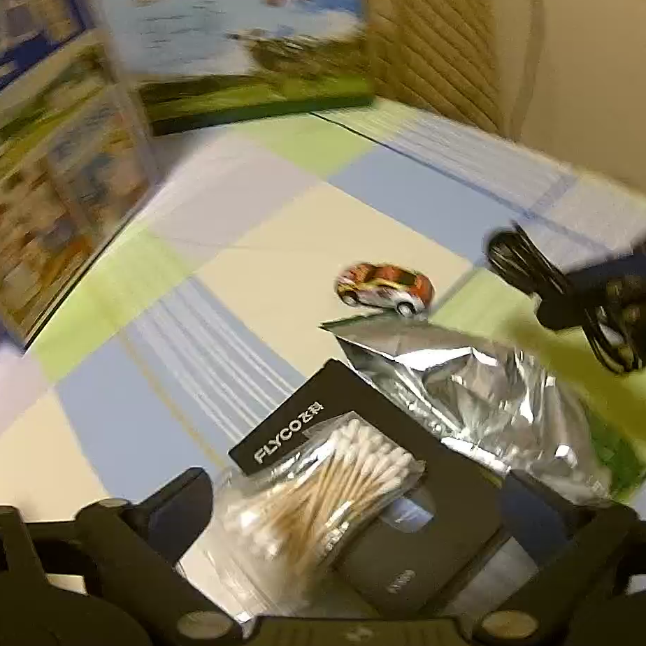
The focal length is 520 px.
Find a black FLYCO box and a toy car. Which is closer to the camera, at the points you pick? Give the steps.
Black FLYCO box: at (408, 561), depth ≈ 20.8 cm
Toy car: at (365, 283), depth ≈ 34.6 cm
Compare the depths: 20.8 < 34.6
Answer: black FLYCO box
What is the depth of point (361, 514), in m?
0.21
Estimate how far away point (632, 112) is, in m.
0.77
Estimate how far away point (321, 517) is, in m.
0.21
